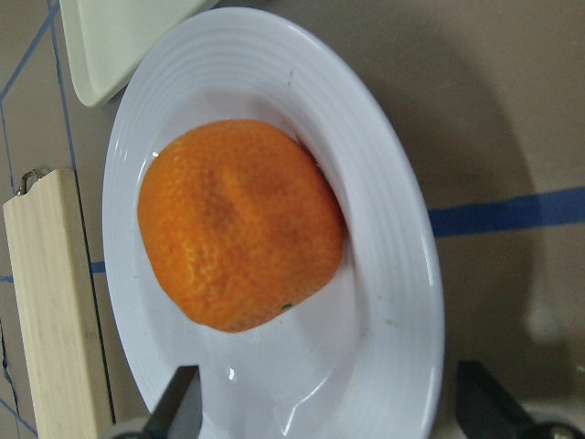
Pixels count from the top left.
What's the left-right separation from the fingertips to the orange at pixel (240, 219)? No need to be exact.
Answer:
left 3 cm
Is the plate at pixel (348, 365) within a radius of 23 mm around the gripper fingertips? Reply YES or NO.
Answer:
YES
